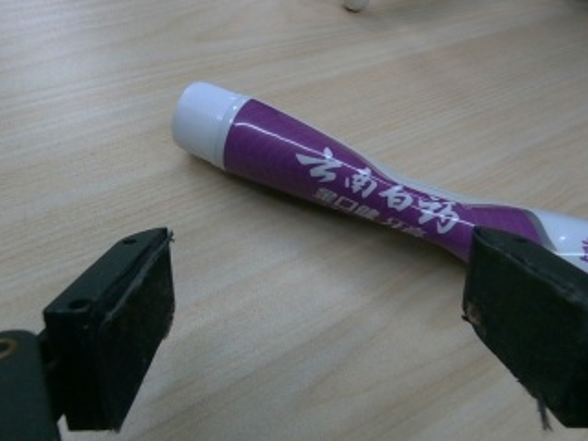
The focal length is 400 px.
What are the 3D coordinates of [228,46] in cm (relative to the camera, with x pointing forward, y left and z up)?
(20.3, 3.4, 8.9)

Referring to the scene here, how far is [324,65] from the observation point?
20.6 cm

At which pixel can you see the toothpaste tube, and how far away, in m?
[340, 188], 0.131 m

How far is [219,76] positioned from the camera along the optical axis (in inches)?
7.42

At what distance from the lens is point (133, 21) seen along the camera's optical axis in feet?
0.67

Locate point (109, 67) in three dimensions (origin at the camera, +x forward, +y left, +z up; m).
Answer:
(0.181, 0.085, 0.071)

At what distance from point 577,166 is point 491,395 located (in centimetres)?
13.0

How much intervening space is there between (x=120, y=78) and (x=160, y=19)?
0.174ft

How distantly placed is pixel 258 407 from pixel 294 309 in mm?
31

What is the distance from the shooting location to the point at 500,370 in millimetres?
128

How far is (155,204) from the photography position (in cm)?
14.2

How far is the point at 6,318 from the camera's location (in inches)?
4.40

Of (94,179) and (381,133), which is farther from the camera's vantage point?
(381,133)

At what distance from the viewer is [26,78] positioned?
169 millimetres

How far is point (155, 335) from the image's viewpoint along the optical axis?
0.08 metres

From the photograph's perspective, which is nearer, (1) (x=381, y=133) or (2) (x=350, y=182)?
(2) (x=350, y=182)

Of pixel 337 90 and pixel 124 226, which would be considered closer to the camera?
pixel 124 226

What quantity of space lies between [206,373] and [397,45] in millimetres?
203
